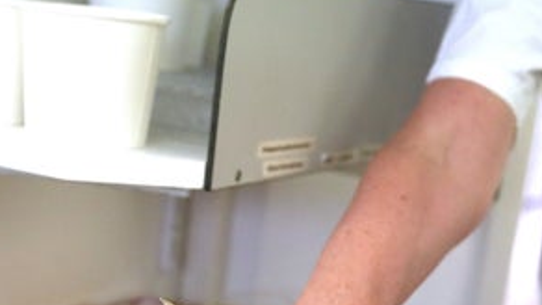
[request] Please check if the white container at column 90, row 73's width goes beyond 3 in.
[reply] yep
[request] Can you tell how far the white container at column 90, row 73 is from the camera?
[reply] I'd estimate 1.282 m.
